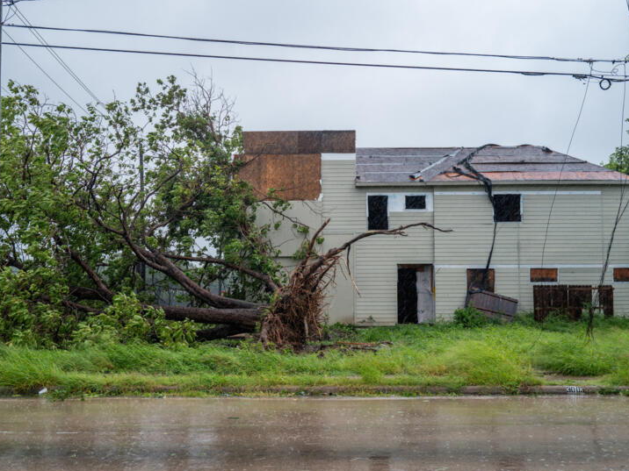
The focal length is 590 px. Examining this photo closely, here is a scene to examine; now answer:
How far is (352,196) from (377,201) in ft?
2.93

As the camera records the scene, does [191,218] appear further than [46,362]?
Yes

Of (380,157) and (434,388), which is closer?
(434,388)

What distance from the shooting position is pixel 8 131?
12.9 meters

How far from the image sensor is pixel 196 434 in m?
6.67

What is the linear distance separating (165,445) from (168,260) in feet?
29.6

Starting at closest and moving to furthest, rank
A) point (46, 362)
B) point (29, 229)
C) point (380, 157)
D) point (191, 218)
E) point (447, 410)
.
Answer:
point (447, 410)
point (46, 362)
point (29, 229)
point (191, 218)
point (380, 157)

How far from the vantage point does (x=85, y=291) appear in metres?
13.6

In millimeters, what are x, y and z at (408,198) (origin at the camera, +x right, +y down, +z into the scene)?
(3270, -1285, 20711)

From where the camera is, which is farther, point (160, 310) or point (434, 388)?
point (160, 310)

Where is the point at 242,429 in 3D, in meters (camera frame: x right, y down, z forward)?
(-0.86, 2.31, 6.95)

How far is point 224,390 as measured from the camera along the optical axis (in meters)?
9.36

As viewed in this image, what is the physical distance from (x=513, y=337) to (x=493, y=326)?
3.60 meters

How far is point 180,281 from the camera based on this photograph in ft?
47.4

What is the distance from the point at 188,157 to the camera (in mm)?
16573

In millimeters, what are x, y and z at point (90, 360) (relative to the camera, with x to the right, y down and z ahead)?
(-4034, 2268, 10372)

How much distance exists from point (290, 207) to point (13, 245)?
927 cm

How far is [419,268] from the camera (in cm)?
2109

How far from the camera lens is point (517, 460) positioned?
5.75 meters

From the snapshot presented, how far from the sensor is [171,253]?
16.2 metres

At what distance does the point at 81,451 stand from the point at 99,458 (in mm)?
379

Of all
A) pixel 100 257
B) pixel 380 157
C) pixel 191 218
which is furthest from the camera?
pixel 380 157

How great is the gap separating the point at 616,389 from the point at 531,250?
11329 mm
